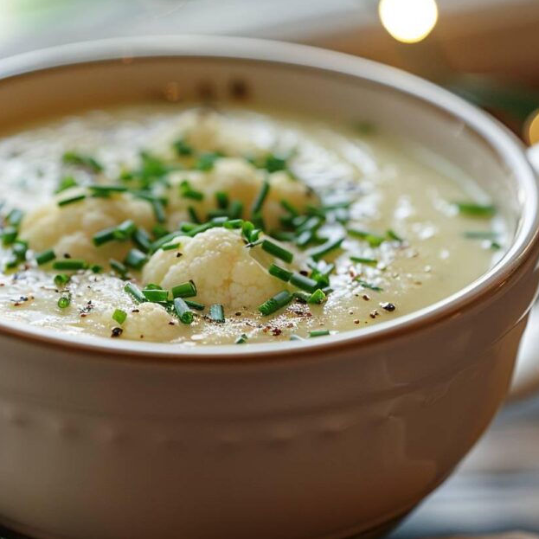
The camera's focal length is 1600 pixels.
In this picture, how far from the camera is the creamy soup at 194,224? Use a full sentence.
The distance between the lens and the creamy soup at 194,224 is 27.9 centimeters.
distance camera the cauliflower floret at 215,271
Use a full sentence.
The distance between the lens and the cauliflower floret at 215,271 is 25.5 centimeters.
